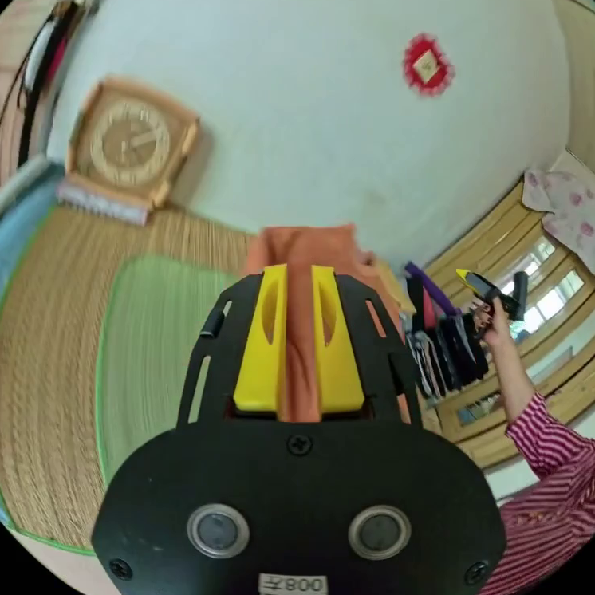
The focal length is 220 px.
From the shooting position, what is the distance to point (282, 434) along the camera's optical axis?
0.173 ft

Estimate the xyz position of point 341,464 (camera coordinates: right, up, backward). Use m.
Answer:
(0.011, -0.041, -0.047)

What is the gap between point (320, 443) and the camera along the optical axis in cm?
5.1

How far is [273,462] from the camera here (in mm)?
47

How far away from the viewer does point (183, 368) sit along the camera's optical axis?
1.178ft

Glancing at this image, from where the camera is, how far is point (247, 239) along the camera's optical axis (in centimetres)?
69.9

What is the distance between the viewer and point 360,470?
45 mm

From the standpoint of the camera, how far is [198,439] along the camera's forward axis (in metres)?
0.050

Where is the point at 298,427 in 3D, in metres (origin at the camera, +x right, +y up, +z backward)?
(0.000, -0.034, -0.054)

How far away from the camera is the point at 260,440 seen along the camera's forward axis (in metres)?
0.051

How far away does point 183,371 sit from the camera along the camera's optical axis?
35.7 centimetres

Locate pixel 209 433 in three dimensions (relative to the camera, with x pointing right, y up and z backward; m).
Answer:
(-0.023, -0.037, -0.052)
